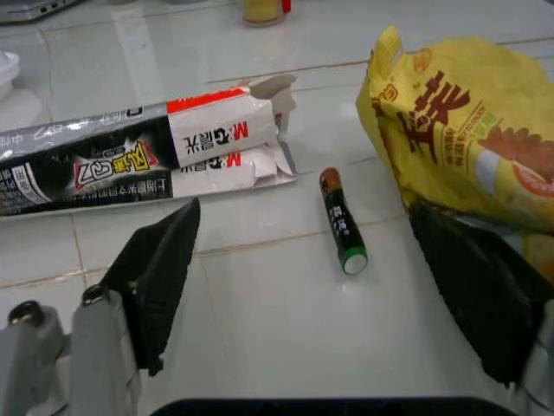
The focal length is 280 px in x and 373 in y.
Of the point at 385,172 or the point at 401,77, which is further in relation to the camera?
the point at 385,172

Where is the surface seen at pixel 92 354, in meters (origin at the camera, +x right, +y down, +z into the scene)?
(-0.042, 0.025, 0.063)

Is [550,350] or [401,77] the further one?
[401,77]

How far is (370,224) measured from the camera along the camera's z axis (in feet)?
0.410

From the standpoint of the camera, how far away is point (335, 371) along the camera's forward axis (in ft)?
0.293

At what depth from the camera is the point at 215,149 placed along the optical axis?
13.6 centimetres

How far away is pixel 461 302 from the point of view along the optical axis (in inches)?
3.62

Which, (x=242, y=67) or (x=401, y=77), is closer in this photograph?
(x=401, y=77)

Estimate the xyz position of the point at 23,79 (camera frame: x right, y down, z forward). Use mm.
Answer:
(-253, -100, 281)

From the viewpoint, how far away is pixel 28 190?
5.01 inches

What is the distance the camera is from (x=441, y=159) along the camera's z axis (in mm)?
101

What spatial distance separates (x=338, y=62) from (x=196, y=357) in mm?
210

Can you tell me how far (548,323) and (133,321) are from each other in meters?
0.108

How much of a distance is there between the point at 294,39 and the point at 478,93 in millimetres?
219

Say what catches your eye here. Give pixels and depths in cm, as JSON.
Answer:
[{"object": "small battery", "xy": [340, 222], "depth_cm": 11.4}, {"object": "flattened black-and-white carton", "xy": [147, 157], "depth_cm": 13.2}, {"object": "yellow wrapper", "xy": [459, 131], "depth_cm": 9.5}]

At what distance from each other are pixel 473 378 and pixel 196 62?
0.879ft

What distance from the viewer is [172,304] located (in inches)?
3.79

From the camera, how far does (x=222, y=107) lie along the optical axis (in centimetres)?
13.1
